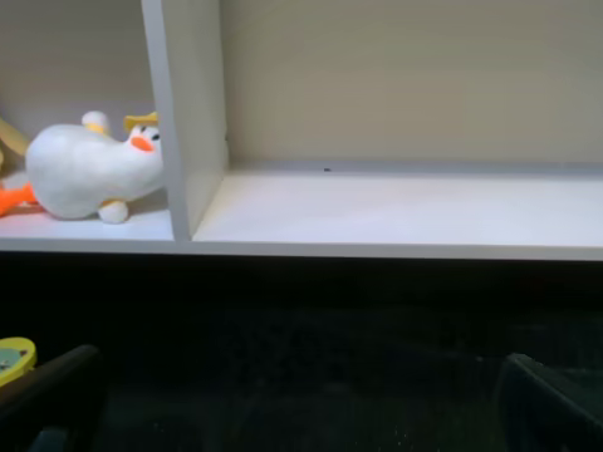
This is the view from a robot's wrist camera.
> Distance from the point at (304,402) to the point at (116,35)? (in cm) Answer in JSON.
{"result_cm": 37.1}
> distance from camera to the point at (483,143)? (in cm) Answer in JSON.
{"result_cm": 46.9}
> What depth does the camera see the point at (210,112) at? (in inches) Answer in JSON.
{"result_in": 14.4}
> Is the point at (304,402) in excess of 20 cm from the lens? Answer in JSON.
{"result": true}
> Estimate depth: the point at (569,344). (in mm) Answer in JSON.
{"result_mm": 325}
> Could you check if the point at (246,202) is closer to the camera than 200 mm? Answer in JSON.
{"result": false}
